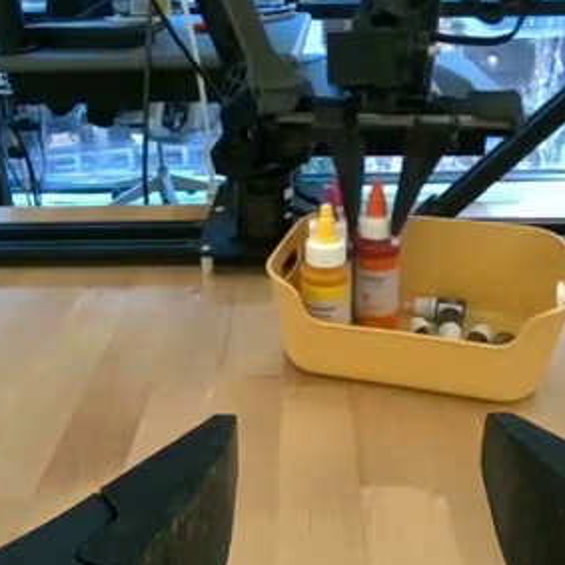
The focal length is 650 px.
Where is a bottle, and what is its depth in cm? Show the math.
Position in the image: (326, 268)
Endpoints: (325, 206), (325, 320)
Size in pixels = 320 - 206 = 114 px
Real size ≈ 7.8 cm
Distance from the camera = focal length * real size / size in pixels = 650 * 7.8 / 114 = 44.5 cm
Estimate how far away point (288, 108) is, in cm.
55.2
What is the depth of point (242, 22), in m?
0.560
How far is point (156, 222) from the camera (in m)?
0.700
